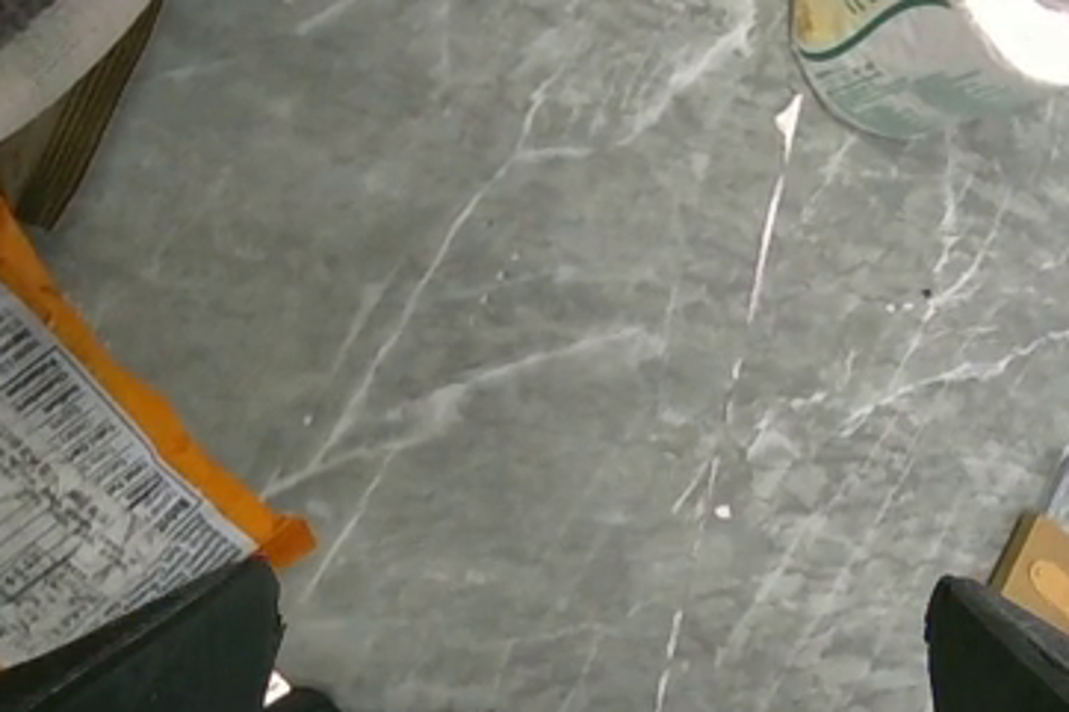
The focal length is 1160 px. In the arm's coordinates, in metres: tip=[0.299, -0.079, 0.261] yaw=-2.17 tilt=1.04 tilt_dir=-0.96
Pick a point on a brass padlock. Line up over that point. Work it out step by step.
Brass padlock: pixel (1046, 574)
Spot straight below the gripper: (219, 544)
Error right in the image ~ 0.356 m
Error up in the image ~ -0.012 m
Image right, in the arm's axes = (cos(yaw), sin(yaw)) = (cos(-2.17), sin(-2.17)) = (-0.564, -0.826)
Image up, in the arm's axes = (-sin(yaw), cos(yaw)) = (0.826, -0.564)
Move = error right * image right + error up * image up = 0.356 * (-0.564, -0.826) + (-0.012) * (0.826, -0.564) = (-0.211, -0.287) m
Target = tip + move = (0.299, -0.079) + (-0.211, -0.287) = (0.088, -0.366) m
Length of the move = sqrt((-0.211)**2 + (-0.287)**2) = 0.356 m
Lined up already (within 0.02 m)? 0.356 >= 0.02, so no
